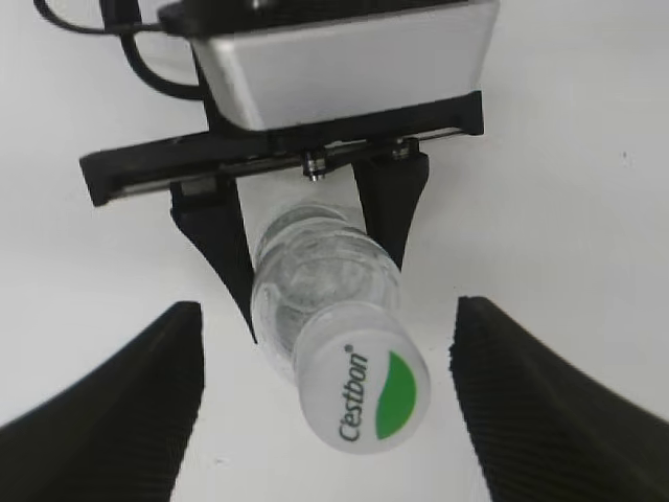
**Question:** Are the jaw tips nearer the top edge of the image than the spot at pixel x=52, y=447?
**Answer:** yes

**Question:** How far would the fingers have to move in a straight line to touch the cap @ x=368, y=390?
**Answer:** 15 millimetres

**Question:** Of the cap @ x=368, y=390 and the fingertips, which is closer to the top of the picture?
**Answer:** the fingertips

